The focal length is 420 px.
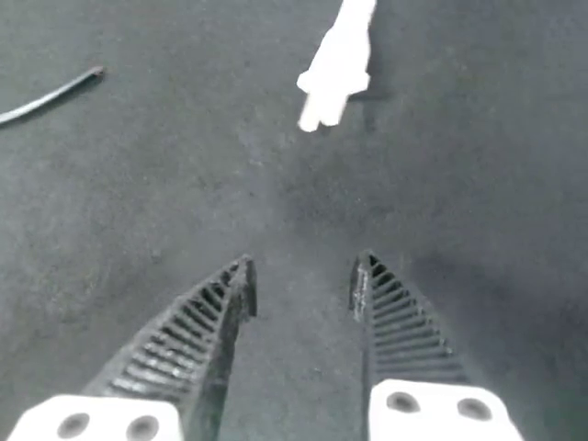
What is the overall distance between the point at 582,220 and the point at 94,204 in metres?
0.17

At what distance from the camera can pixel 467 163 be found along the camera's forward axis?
142 mm

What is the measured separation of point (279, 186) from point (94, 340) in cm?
9.4

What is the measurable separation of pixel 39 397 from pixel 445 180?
177 mm

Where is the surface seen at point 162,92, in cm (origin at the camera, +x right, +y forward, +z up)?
(-4.9, 16.1, 4.7)

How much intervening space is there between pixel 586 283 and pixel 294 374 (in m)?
0.10

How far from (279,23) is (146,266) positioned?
104mm

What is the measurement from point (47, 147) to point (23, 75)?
31mm

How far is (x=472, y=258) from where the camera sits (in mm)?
141

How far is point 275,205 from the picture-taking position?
15.3 cm

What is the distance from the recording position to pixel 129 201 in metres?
0.16

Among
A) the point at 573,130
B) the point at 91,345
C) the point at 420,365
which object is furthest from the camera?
the point at 91,345

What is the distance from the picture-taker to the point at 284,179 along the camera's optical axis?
0.15 m

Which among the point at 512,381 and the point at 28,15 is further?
the point at 28,15

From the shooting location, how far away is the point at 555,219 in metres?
0.14

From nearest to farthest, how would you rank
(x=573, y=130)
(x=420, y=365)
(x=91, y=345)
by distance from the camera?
(x=420, y=365) → (x=573, y=130) → (x=91, y=345)

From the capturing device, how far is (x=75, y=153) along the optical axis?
0.17 metres

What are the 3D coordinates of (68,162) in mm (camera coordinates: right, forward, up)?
(-87, 166, 21)

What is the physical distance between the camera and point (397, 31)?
148 millimetres

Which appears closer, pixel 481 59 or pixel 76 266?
pixel 481 59

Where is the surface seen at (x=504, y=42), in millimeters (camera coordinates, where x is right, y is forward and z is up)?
(73, 141, 58)

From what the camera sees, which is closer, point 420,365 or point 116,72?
point 420,365

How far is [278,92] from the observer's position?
154mm
